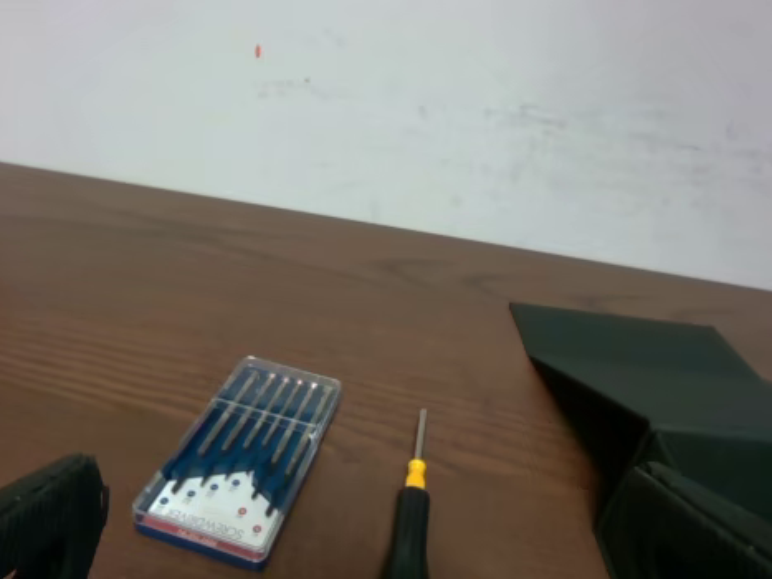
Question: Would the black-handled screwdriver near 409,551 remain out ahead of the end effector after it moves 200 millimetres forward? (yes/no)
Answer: no

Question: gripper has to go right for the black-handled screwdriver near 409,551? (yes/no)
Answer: yes

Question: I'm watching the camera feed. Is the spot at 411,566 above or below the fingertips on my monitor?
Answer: below

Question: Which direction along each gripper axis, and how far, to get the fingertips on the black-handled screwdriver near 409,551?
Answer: right: 21 millimetres, then down: 150 millimetres, then forward: 107 millimetres

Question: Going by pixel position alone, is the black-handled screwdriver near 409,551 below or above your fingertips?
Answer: below

